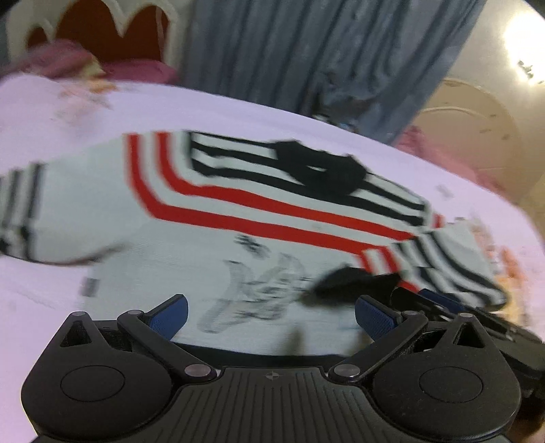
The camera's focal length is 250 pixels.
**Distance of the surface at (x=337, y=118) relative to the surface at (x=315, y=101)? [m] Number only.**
0.166

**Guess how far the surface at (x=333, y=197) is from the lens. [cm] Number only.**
30.3

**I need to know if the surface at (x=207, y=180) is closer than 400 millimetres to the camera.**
yes

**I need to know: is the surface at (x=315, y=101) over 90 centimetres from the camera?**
yes

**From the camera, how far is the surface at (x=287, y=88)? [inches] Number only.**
50.2

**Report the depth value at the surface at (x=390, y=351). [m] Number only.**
0.069

